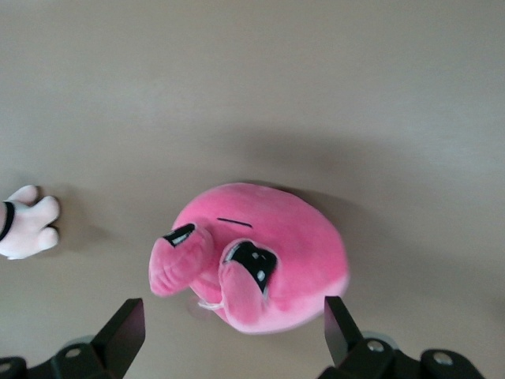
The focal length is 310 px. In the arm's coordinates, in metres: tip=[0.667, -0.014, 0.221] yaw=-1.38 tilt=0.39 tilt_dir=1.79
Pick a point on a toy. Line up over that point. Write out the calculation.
Toy: at (262, 258)
Spot straight below the gripper: (274, 260)
Error right in the image ≈ -0.006 m
Error up in the image ≈ 0.003 m
Image right, in the arm's axes = (cos(yaw), sin(yaw)) = (cos(-1.38), sin(-1.38)) = (0.190, -0.982)
Image up, in the arm's axes = (-sin(yaw), cos(yaw)) = (0.982, 0.190)
Move = error right · image right + error up · image up = -0.006 · (0.190, -0.982) + 0.003 · (0.982, 0.190) = (0.002, 0.006) m
New position = tip + move = (0.667, -0.014) + (0.002, 0.006) = (0.669, -0.008) m
Length of the move = √(0.002² + 0.006²) = 0.006 m
Already lined up (within 0.02 m)? 0.006 < 0.02, so yes
